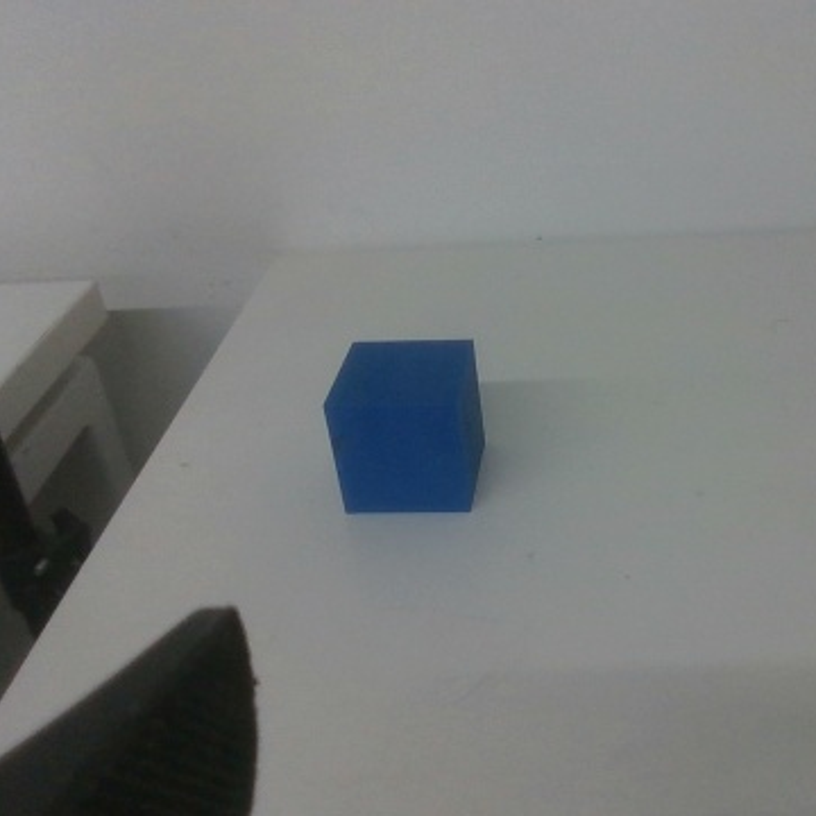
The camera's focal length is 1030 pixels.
The picture puts the blue cube @ 402,404 at a depth of 362 mm.
The TCP must translate sideways to align with the blue cube @ 402,404, by 53 mm left.
